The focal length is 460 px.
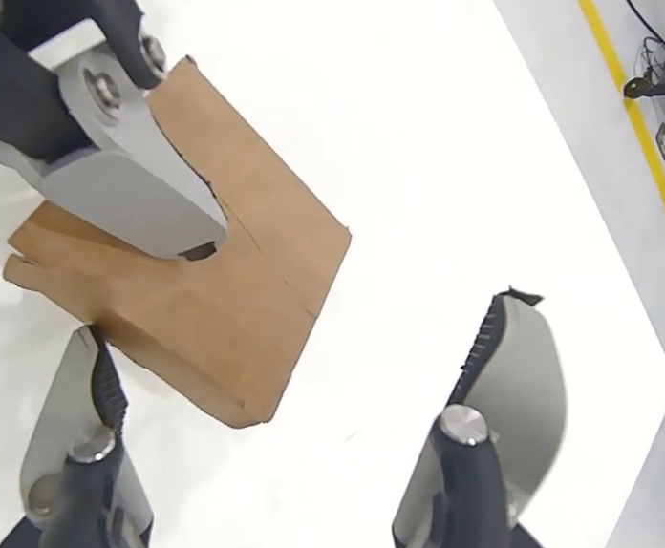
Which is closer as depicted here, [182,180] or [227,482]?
[182,180]

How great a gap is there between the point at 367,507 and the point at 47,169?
0.27 meters

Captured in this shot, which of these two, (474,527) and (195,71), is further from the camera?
(195,71)

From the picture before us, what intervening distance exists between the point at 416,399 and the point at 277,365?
0.626 ft

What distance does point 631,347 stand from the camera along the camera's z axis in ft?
1.52

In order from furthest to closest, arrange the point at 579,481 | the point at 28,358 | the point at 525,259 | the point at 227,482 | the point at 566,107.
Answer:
the point at 566,107
the point at 579,481
the point at 525,259
the point at 227,482
the point at 28,358

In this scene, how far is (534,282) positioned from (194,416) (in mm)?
280

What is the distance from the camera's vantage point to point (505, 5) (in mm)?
1399

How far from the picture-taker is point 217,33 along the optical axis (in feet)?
0.74

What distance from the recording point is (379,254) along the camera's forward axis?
0.28 m

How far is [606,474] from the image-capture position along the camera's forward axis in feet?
1.47

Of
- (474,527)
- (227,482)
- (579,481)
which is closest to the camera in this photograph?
(474,527)

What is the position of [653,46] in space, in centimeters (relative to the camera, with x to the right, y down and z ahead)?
(127.3, -90.9, 195.0)

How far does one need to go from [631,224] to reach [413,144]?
6.022ft

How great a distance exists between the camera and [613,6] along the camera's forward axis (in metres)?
1.77

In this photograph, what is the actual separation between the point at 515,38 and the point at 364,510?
1.49 m

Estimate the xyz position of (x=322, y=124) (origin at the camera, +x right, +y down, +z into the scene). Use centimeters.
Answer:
(-0.9, -8.1, 26.1)

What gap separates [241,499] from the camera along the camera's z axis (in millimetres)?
229

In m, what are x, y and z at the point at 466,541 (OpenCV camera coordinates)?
(0.020, 0.041, 0.066)

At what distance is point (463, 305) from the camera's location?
0.33m

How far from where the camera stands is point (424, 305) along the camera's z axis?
304mm

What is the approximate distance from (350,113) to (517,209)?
160mm

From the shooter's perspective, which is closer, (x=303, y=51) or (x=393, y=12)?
(x=303, y=51)
